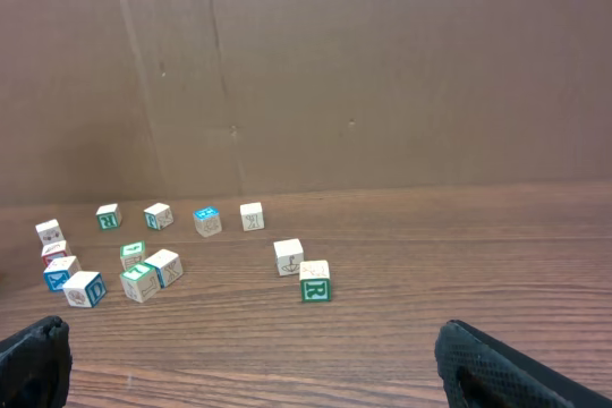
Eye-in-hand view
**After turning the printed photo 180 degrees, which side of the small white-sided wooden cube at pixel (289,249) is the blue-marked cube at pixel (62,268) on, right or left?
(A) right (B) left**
(A) right

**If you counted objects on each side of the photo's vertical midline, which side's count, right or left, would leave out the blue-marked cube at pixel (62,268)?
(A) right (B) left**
(A) right

